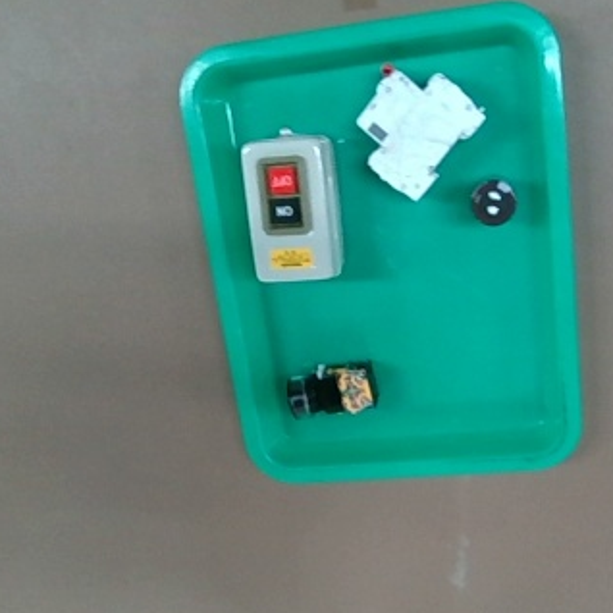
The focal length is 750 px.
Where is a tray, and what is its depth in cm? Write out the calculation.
Position in the image: (459, 305)
Edges: (366, 23), (399, 475)
Span in the image = √((399 - 366)² + (475 - 23)²) = 453 px
Real span ≈ 33.5 cm
Depth = focal length × real span / span in the image = 750 × 33.5 / 453 = 55.5 cm
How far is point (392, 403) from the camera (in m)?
0.605
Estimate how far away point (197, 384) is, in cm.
62.3
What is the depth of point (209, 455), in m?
0.642
